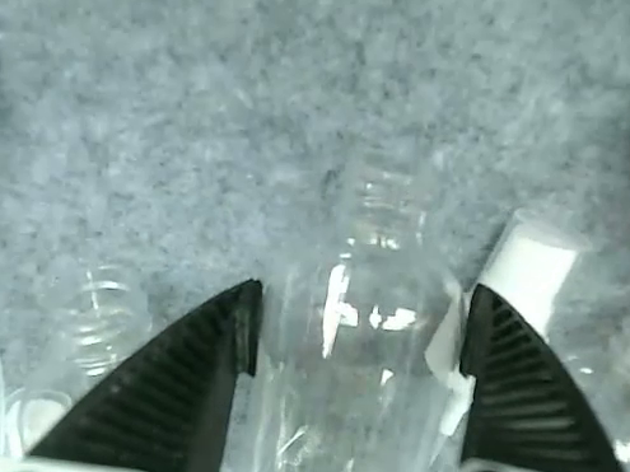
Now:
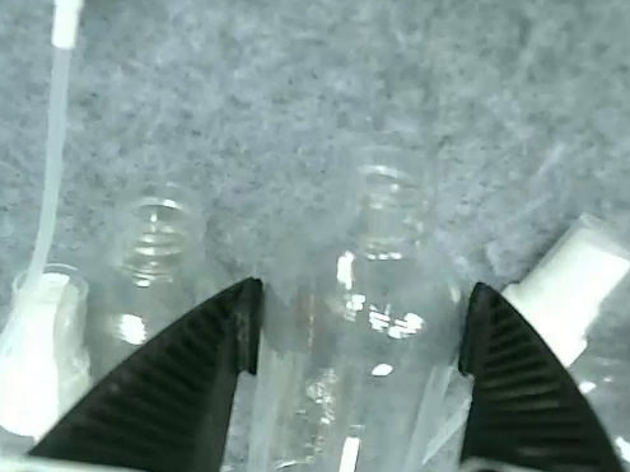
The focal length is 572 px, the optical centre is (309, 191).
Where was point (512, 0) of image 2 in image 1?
[333, 27]
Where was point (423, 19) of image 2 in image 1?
[258, 71]
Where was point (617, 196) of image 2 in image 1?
[527, 181]
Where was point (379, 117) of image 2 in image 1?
[258, 172]
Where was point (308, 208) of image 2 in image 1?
[226, 274]
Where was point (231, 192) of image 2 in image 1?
[150, 280]
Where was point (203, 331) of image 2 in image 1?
on the gripper
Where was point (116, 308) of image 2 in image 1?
hidden
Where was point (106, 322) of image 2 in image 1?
hidden
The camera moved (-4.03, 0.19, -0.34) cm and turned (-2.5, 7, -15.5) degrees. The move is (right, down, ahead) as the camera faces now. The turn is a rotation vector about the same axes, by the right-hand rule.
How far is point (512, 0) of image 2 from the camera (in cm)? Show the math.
Match in image 1: (333, 27)
Lens distortion: small
With the camera's turn undone = (333, 27) rotated by (2.5, -7, 15.5) degrees = (311, 3)
Shift in x = 311 − 512 = -201 px
Pixels from centre = 311 − 309 = 2 px
Depth = (focal length × move right − pixels from centre × move ahead) / shift = (572 × (-4.03) − 2 × (-0.34)) / (-201) = (-2305.16 − (-0.68)) / (-201) = -2304.48 / (-201) = 11.5 cm
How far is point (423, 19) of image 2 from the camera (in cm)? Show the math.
Match in image 1: (258, 71)
Lens distortion: small
With the camera's turn undone = (258, 71) rotated by (2.5, -7, 15.5) degrees = (225, 24)
Shift in x = 225 − 423 = -198 px
Pixels from centre = 225 − 309 = -84 px
Depth = (focal length × move right − pixels from centre × move ahead) / shift = (572 × (-4.03) − (-84) × (-0.34)) / (-198) = (-2305.16 − 28.56) / (-198) = -2333.72 / (-198) = 11.8 cm
